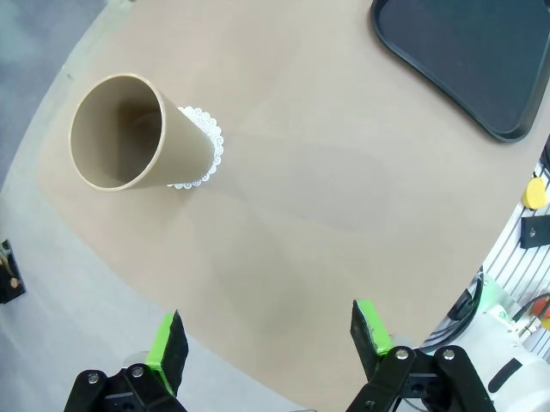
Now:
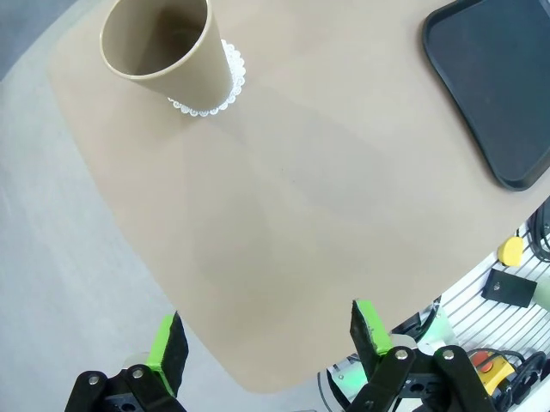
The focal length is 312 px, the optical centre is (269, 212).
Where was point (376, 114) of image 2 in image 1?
[357, 122]
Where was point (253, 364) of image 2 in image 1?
[324, 393]
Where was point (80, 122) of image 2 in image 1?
[87, 226]
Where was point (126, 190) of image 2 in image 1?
[152, 276]
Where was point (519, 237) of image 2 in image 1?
[537, 177]
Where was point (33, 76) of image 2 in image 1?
[29, 182]
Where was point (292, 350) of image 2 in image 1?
[356, 369]
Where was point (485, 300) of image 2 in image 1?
[525, 250]
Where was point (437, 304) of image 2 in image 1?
[481, 272]
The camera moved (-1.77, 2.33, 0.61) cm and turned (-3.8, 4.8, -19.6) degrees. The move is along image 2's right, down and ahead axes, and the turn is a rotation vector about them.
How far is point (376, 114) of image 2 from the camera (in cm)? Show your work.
In image 1: (357, 122)
Lens distortion: too large to triangulate
Estimated depth ~ 32.6 cm
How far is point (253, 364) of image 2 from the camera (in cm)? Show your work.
In image 1: (324, 393)
Lens distortion: too large to triangulate
Estimated depth ~ 35.5 cm
